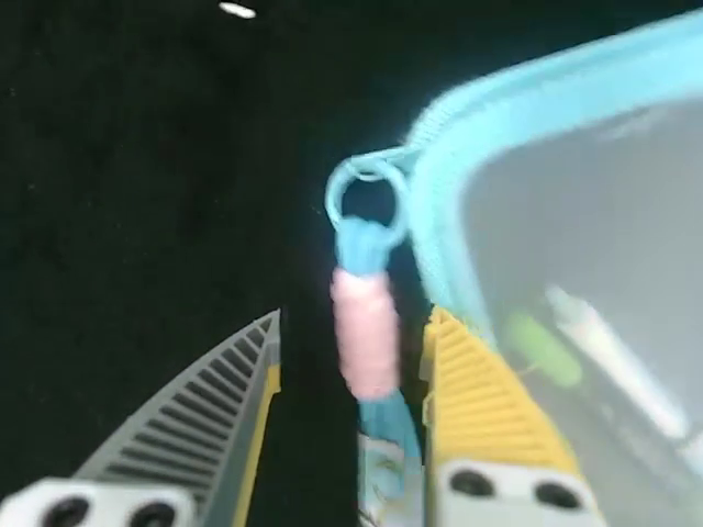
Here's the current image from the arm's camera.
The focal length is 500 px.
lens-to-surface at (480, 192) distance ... 14.0 cm
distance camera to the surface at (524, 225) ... 14.3 cm
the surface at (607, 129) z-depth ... 13.7 cm
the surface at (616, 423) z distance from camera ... 15.9 cm
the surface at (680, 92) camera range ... 13.6 cm
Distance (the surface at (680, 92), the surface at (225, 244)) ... 13.3 cm
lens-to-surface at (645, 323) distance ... 15.2 cm
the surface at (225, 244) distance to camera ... 14.6 cm
